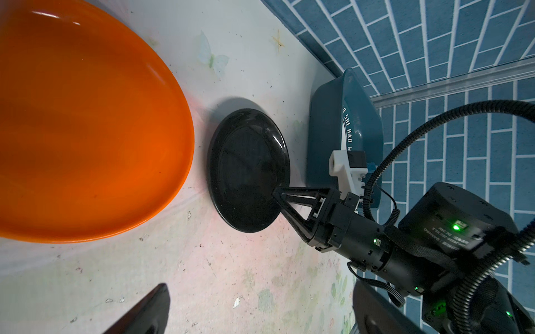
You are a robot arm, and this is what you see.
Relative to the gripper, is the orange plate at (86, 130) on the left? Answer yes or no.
yes

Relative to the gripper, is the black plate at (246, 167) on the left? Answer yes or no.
yes

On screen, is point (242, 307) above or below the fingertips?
In the 2D image, point (242, 307) is below the fingertips.

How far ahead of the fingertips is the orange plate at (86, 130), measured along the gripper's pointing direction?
3.0 in forward.

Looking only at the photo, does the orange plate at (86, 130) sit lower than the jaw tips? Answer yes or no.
No.

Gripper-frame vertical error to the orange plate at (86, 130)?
You'd move 2.2 in up.

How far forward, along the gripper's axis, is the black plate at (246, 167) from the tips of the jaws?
Still 6.6 in.

